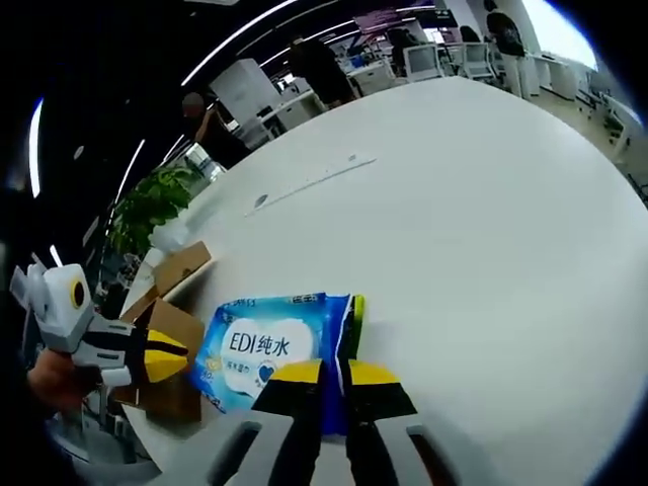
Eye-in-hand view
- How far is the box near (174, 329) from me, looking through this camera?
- Close to 8.8 inches.
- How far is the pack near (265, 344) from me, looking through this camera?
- Close to 6.4 inches.
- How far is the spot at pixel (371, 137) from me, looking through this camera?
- Close to 15.3 inches.
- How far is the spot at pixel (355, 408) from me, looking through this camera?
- Close to 2.6 inches.
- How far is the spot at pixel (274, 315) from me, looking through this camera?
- Close to 7.0 inches.
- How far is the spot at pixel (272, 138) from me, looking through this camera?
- Close to 107.7 inches.
